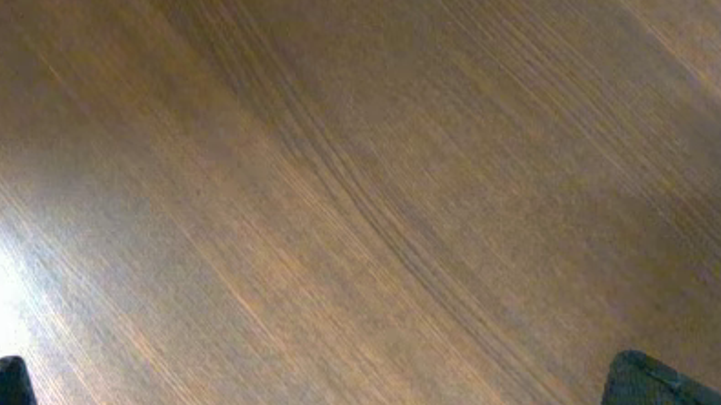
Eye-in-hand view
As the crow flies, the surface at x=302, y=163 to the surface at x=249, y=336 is 13.6cm.
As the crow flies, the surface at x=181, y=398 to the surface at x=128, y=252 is 11.5cm.
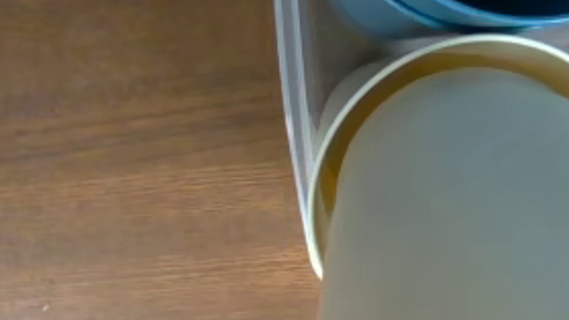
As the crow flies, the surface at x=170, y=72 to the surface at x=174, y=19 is 2.7cm.
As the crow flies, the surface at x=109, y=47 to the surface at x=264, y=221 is 11.9cm.
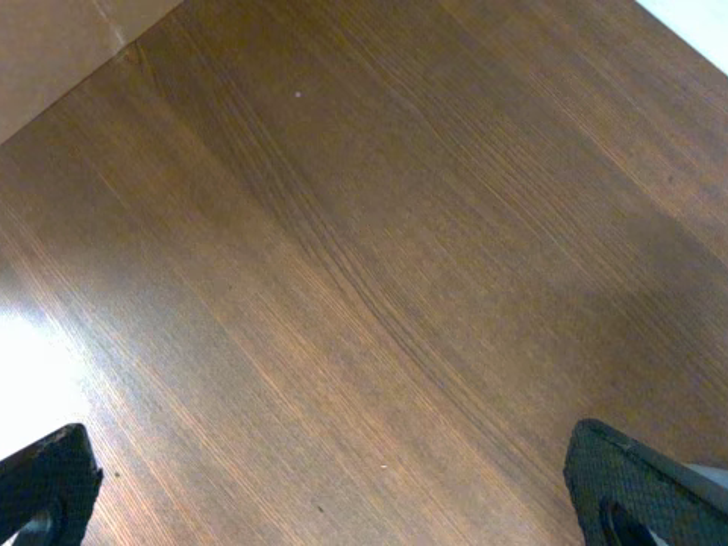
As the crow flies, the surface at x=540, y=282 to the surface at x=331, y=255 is 19.3cm.
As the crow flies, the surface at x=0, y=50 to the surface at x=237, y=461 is 41.6cm.
